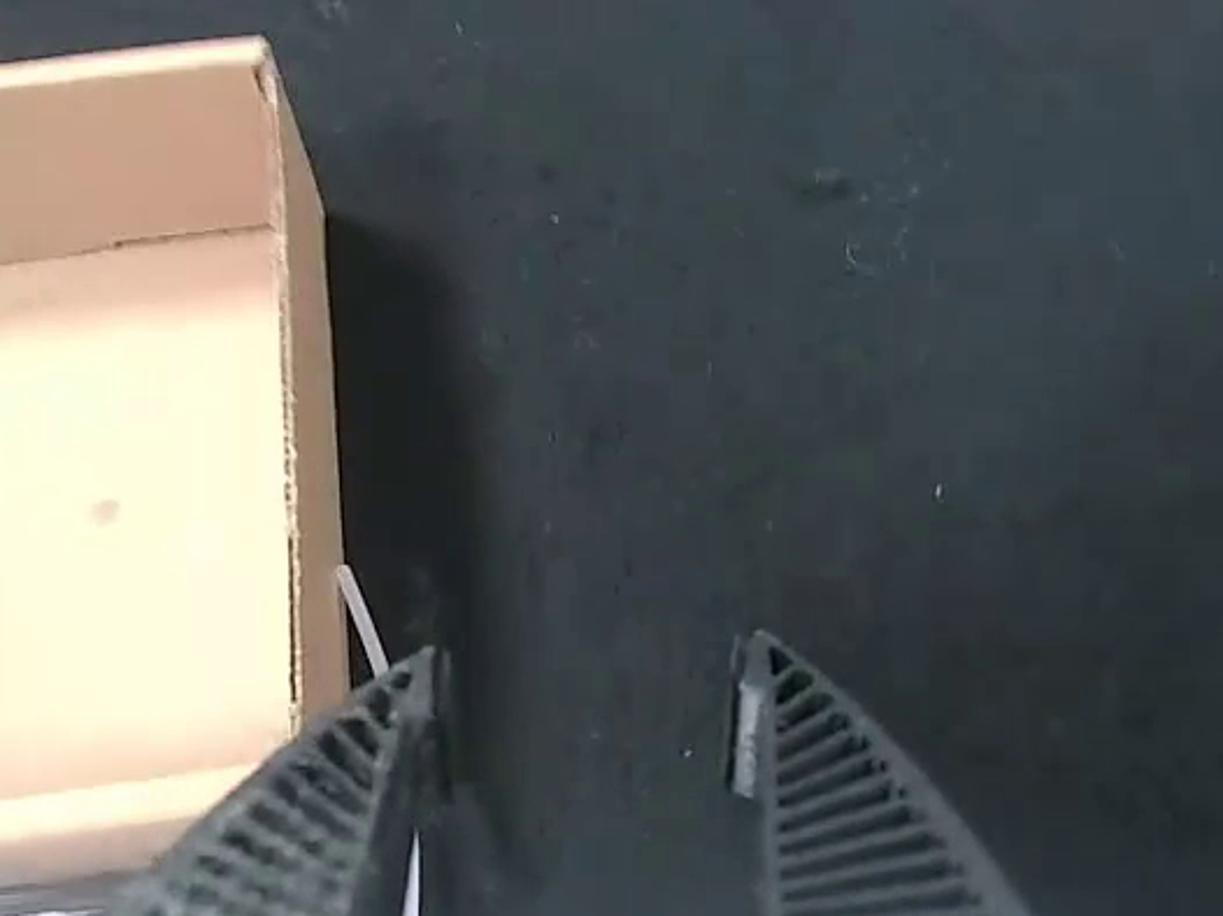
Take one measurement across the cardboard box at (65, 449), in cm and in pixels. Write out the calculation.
Actual size ≈ 14.7 cm
Edges: (48, 60), (84, 871)
Size in pixels = √((84 - 48)² + (871 - 60)²) = 812 px
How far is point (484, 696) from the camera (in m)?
0.204
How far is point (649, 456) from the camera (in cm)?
22.1
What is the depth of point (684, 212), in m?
0.243
